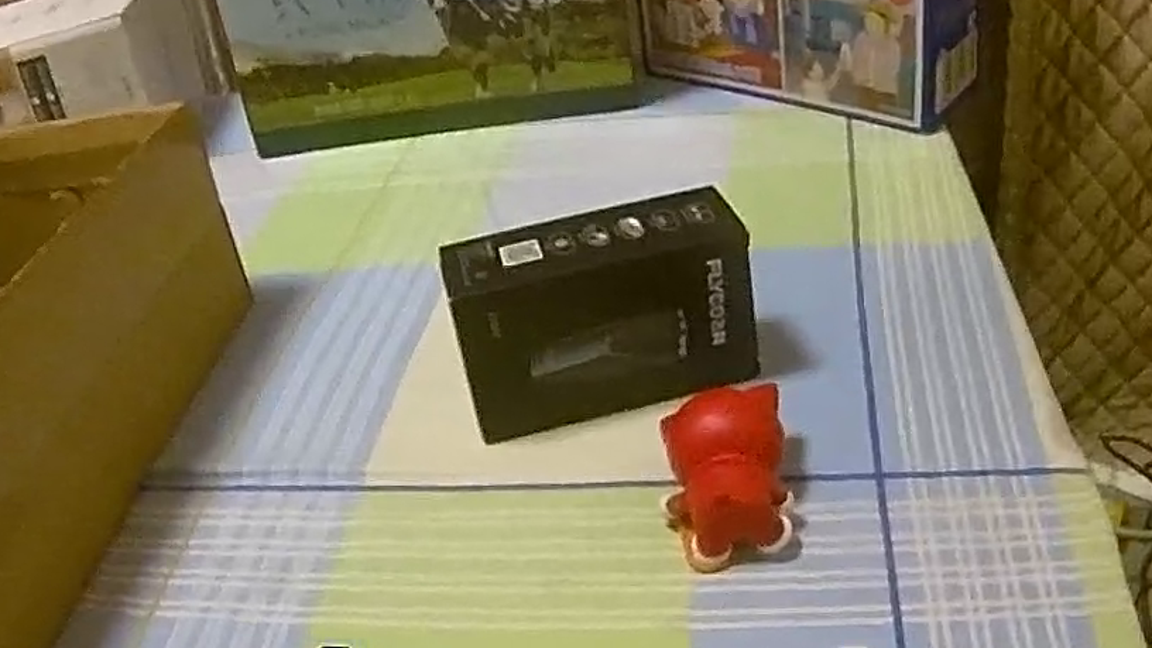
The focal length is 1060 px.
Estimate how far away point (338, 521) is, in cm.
43.9
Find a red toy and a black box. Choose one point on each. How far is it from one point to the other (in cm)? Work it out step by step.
Red toy: at (724, 436), depth ≈ 39.9 cm
Black box: at (614, 309), depth ≈ 43.4 cm
Offset across the image ≈ 6.6 cm
Depth offset = 43.4 - 39.9 = 3.5 cm
Total distance = √(offset across the image² + depth offset²) = √(6.6² + 3.5²) = 7.5 cm
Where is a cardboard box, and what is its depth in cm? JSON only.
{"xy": [67, 264], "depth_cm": 40.3}
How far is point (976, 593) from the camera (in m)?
0.369
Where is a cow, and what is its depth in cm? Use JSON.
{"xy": [490, 28], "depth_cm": 65.7}
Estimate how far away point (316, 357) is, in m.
0.529
